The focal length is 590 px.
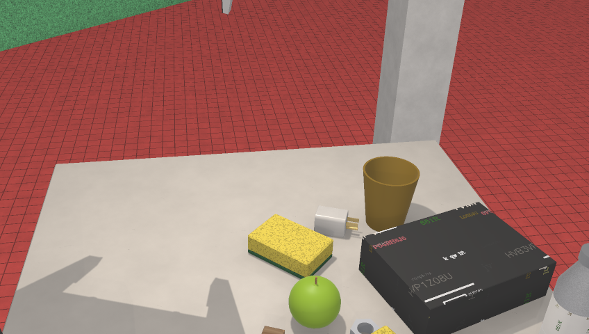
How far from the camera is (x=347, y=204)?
0.98 meters

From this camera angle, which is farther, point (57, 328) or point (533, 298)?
point (533, 298)

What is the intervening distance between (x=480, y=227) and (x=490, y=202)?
1.64m

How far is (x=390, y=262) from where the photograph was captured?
30.08 inches

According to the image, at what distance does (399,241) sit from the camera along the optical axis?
802mm

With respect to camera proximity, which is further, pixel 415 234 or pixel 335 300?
pixel 415 234

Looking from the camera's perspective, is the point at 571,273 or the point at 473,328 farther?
the point at 473,328

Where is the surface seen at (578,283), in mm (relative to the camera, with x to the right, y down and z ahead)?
(302, 124, 631)

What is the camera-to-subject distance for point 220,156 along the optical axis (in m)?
1.10

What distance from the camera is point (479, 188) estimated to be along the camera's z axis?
2.47m

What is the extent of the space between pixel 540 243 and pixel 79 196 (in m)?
1.75

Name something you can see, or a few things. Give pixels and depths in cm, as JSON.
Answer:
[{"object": "cup", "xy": [388, 197], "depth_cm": 87.0}, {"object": "box", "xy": [454, 269], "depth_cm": 75.6}, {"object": "plug", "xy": [333, 221], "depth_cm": 88.7}, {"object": "sponge", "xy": [290, 246], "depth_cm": 82.9}]

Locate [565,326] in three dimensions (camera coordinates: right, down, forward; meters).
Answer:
(0.298, 0.176, 0.653)

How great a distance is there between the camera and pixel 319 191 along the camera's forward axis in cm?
101.0

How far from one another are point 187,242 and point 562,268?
1.61m

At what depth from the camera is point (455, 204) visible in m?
0.99

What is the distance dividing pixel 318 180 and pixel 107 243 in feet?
1.21

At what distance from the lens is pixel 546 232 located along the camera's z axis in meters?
2.23
